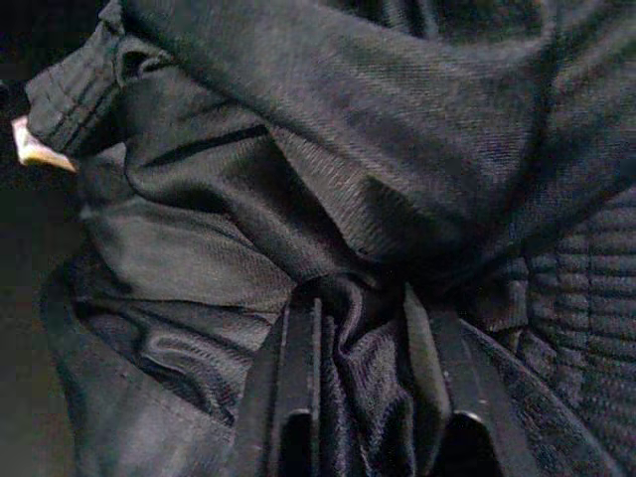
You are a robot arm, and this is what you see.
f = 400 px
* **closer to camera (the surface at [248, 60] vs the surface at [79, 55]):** the surface at [248, 60]
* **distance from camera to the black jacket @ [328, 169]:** 7.8cm
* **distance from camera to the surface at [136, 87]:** 10.3cm
